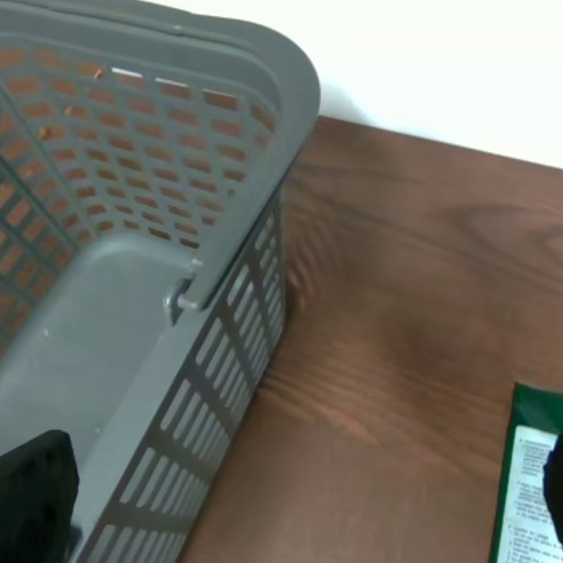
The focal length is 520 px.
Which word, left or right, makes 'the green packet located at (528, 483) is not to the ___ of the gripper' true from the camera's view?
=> left
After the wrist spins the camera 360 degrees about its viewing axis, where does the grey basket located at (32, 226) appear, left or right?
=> left
